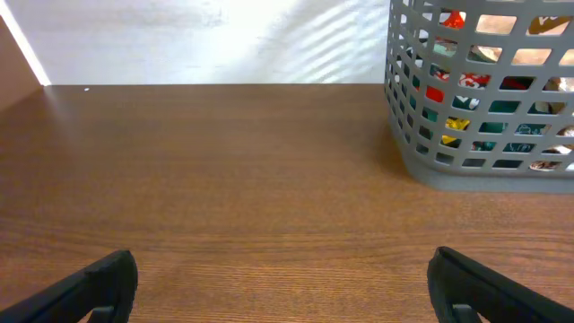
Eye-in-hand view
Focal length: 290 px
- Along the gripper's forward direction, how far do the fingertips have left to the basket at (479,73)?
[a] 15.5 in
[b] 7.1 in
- [b]
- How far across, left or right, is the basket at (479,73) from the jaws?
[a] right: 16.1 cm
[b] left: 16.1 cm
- [a]
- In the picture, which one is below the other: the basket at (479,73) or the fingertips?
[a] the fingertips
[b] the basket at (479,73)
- [a]
